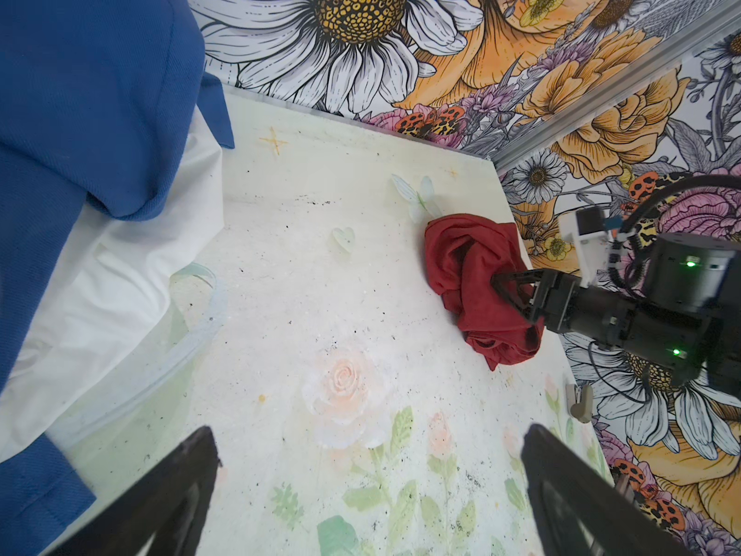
Where's the small red cloth at <471, 246> relative to the claw, left or right?
Answer:
right
What forward distance along the gripper's pointing direction separates the fingertips from the small red cloth at <471, 246>?
Answer:
0.362 m
